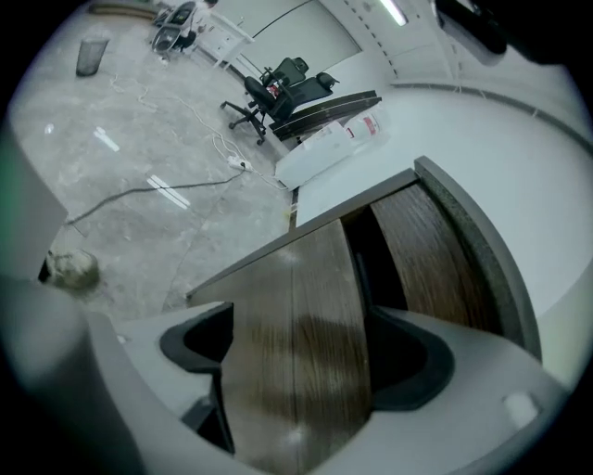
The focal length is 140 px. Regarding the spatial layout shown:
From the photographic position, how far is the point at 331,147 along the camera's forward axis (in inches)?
45.74

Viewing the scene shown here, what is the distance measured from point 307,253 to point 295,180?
1.487 metres

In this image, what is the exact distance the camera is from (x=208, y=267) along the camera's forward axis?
628 mm

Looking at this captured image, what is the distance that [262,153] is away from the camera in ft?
4.651

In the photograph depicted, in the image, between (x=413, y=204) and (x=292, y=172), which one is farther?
(x=292, y=172)

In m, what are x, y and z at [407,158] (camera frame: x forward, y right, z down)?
(0.764, 0.781, -0.562)

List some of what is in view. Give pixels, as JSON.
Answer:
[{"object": "dark brown wood-grain cabinet door", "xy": [296, 297]}]

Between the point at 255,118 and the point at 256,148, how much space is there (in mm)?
393

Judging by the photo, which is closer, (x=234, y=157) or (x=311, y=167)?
(x=234, y=157)

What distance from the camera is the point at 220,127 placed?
0.980m

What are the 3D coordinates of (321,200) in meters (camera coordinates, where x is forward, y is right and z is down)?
(1.144, 0.204, -0.304)

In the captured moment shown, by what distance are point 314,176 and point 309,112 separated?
1.281 metres

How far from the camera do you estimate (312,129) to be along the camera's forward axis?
6.300 ft

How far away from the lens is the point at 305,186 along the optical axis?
1.459m

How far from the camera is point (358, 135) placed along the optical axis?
1071mm

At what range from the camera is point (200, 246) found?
24.64 inches

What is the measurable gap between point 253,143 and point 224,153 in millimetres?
541

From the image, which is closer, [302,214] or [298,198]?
[302,214]
